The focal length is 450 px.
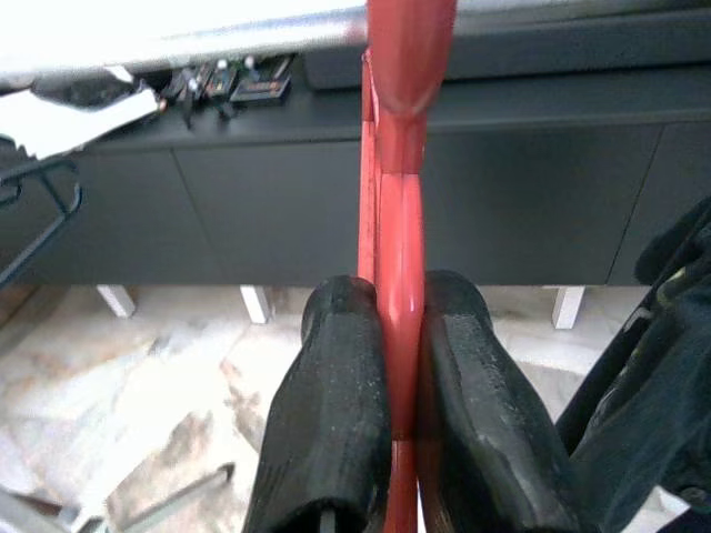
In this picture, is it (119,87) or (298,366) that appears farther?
(119,87)

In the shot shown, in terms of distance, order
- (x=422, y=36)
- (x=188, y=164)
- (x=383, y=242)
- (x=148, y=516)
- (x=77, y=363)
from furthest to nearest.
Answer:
(x=77, y=363)
(x=188, y=164)
(x=148, y=516)
(x=383, y=242)
(x=422, y=36)

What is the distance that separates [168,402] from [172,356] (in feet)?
0.43

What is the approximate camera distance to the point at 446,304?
76mm

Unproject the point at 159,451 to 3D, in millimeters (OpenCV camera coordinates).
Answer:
(-412, 387, 917)

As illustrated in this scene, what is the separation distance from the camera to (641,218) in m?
0.72

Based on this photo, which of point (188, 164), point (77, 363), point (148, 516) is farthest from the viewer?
point (77, 363)

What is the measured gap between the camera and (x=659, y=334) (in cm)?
15.9

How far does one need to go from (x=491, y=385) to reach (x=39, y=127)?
36.02 inches

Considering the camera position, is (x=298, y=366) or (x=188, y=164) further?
(x=188, y=164)

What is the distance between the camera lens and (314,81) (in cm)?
79.3

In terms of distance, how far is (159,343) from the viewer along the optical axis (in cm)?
113.6

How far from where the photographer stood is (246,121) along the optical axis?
2.468ft

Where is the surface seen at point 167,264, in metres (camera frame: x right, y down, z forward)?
(-0.397, 0.000, 0.924)

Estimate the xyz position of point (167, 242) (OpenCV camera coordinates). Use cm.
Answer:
(-38.0, -4.4, 88.4)

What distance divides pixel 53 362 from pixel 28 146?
66.0cm

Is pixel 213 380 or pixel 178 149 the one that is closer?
pixel 178 149

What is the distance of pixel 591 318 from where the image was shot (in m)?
1.05

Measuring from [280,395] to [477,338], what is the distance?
31 mm

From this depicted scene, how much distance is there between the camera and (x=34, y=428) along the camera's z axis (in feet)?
3.26

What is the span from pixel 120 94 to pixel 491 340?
0.92 meters

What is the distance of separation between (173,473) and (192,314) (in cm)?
43.3

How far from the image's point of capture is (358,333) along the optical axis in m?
0.07
